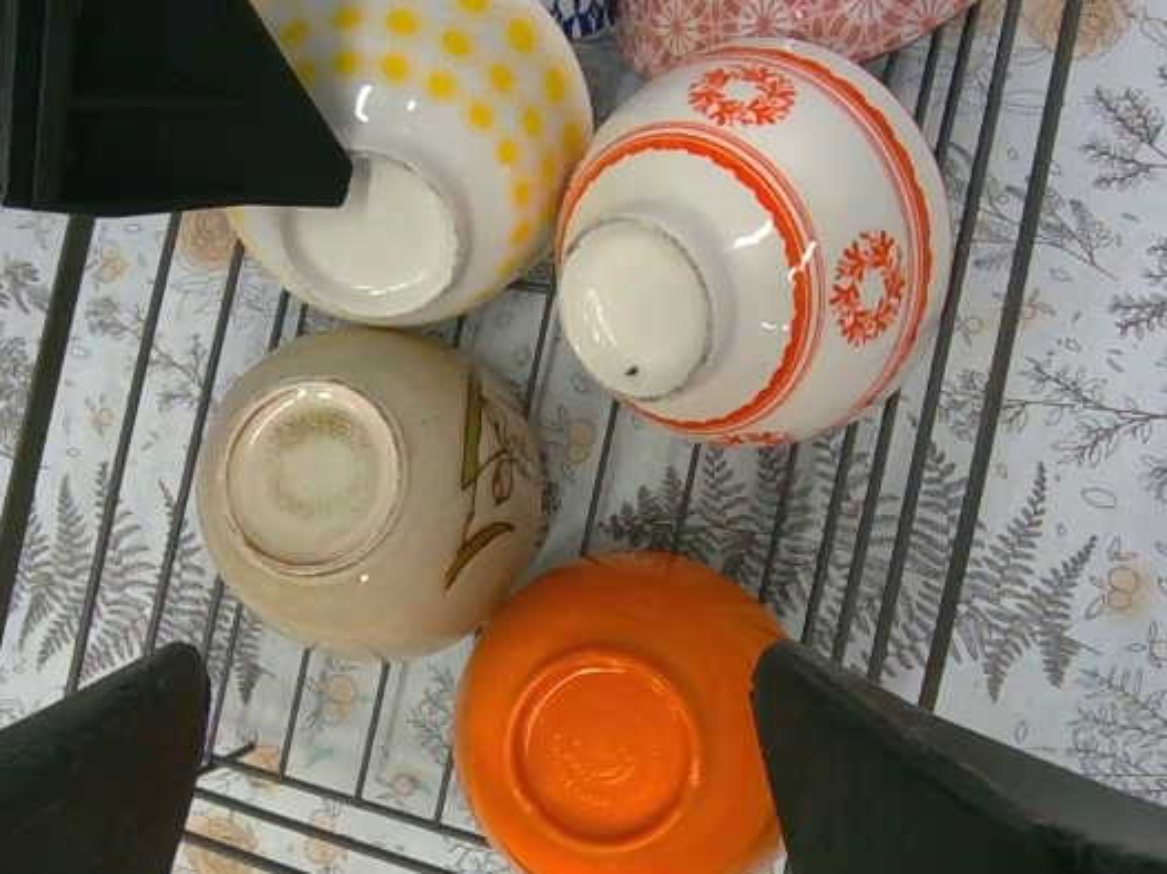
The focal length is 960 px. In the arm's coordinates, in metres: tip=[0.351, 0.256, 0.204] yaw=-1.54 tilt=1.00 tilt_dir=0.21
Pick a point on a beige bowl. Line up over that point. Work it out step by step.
Beige bowl: pixel (367, 489)
Where the gripper would land: (600, 650)
Gap right in the picture ≈ -0.066 m
Gap up in the picture ≈ 0.046 m
Picture right, in the arm's axes = (cos(yaw), sin(yaw)) = (cos(-1.54), sin(-1.54)) = (0.031, -1.000)
Picture up, in the arm's axes = (-sin(yaw), cos(yaw)) = (1.000, 0.031)
Move = gap right × picture right + gap up × picture up = -0.066 × (0.031, -1.000) + 0.046 × (1.000, 0.031) = (0.044, 0.067) m
New position = tip + move = (0.351, 0.256) + (0.044, 0.067) = (0.395, 0.323) m
Distance to move = √(0.044² + 0.067²) = 0.080 m
Already lined up (within 0.02 m)? 0.080 ≥ 0.02, so no
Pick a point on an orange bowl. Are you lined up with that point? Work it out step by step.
Orange bowl: pixel (611, 733)
Where the gripper would land: (600, 650)
Gap right in the picture ≈ 0.002 m
Gap up in the picture ≈ -0.023 m
Picture right, in the arm's axes = (cos(yaw), sin(yaw)) = (cos(-1.54), sin(-1.54)) = (0.031, -1.000)
Picture up, in the arm's axes = (-sin(yaw), cos(yaw)) = (1.000, 0.031)
Move = gap right × picture right + gap up × picture up = 0.002 × (0.031, -1.000) + (-0.023) × (1.000, 0.031) = (-0.023, -0.003) m
New position = tip + move = (0.351, 0.256) + (-0.023, -0.003) = (0.328, 0.253) m
Distance to move = √((-0.023)² + (-0.003)²) = 0.023 m
Lined up (within 0.02 m)? 0.023 ≥ 0.02, so no
